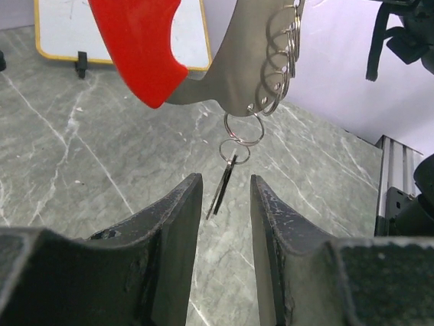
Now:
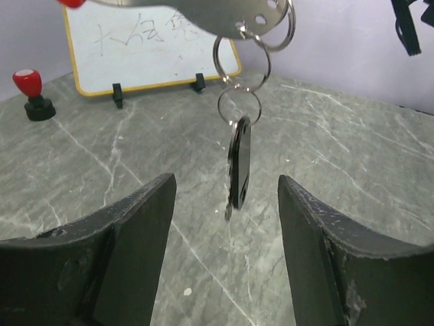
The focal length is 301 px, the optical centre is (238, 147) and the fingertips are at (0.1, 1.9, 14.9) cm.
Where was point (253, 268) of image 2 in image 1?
[202, 258]
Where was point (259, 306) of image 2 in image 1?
[203, 293]
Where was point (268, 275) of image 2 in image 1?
[214, 266]
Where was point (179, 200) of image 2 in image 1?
[136, 184]
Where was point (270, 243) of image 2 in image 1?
[220, 237]
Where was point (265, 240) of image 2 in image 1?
[216, 233]
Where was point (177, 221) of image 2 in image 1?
[132, 204]
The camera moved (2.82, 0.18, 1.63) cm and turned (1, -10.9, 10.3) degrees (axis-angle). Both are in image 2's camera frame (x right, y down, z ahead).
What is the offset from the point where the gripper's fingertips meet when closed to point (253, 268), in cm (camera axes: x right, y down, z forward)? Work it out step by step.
Same point in image 1: (202, 258)
Lens distortion: small
Without the rotation = (202, 258) rotated by (-1, 10.9, -10.3) degrees = (280, 264)
Disparity in x = 280 - 253 = 27 px
Pixels from centre = 280 - 238 = 42 px
Depth = (focal length × move right - pixels from centre × move ahead) / disparity = (301 × 2.82 - 42 × 1.63) / 27 = (848.82 - 68.46) / 27 = 780.36 / 27 = 28.9 cm
Right of the camera ≈ 1.5 cm
Down from the camera ≈ 11.8 cm
Offset = (right, down, depth) - fingertips = (1.5, 11.8, 28.9) - (0.1, 1.9, 14.9) = (1.4, 9.9, 14.0) cm
Is that point where the fingertips would close? no
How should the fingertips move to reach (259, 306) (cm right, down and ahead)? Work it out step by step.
Same point in image 1: (203, 293)
Lens distortion: small
Without the rotation = (203, 293) rotated by (-1, 10.9, -10.3) degrees = (288, 299)
Disparity in x = 288 - 259 = 29 px
Pixels from centre = 288 - 238 = 50 px
Depth = (focal length × move right - pixels from centre × move ahead) / disparity = (301 × 2.82 - 50 × 1.63) / 29 = (848.82 - 81.5) / 29 = 767.32 / 29 = 26.5 cm
Right of the camera ≈ 1.9 cm
Down from the camera ≈ 14.2 cm
Offset = (right, down, depth) - fingertips = (1.9, 14.2, 26.5) - (0.1, 1.9, 14.9) = (1.8, 12.3, 11.6) cm
Is that point where the fingertips would close? no
